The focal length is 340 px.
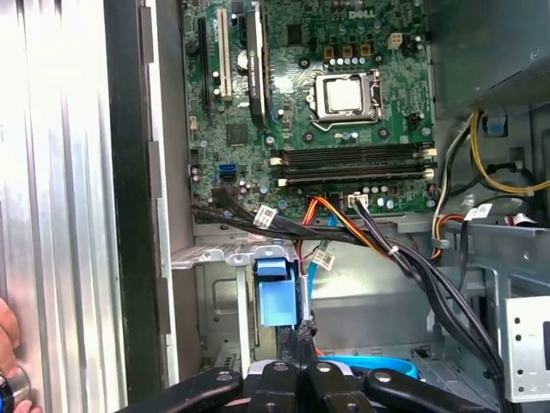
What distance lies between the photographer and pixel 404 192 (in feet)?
1.121

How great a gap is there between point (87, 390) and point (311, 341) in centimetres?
32.8

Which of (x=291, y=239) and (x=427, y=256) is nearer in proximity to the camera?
(x=291, y=239)

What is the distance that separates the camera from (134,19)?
18.3 cm

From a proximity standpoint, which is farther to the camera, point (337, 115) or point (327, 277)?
point (327, 277)

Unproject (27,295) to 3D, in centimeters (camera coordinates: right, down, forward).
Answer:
(-26.5, 9.1, 35.8)

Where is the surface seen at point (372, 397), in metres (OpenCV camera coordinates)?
(0.030, 0.058, 0.105)

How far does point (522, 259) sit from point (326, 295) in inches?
7.21

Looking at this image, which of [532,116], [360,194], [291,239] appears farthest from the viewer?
[532,116]

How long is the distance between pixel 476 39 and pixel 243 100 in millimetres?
208

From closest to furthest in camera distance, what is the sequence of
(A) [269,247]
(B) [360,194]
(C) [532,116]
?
1. (A) [269,247]
2. (B) [360,194]
3. (C) [532,116]

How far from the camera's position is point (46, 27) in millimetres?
359

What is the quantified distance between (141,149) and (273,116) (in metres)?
0.181

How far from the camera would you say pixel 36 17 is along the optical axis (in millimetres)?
359

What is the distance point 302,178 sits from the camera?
1.061ft

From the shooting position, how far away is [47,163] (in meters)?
0.359

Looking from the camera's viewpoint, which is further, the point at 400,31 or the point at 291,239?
the point at 400,31

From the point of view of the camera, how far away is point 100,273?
1.178 feet

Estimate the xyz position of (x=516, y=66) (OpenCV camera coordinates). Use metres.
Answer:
(0.166, -0.099, 0.231)

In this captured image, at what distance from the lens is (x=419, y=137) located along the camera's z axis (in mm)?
341

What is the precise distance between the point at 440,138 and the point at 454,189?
0.055 meters

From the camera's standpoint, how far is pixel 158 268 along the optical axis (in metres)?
0.187

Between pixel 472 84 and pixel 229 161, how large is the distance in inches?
8.91
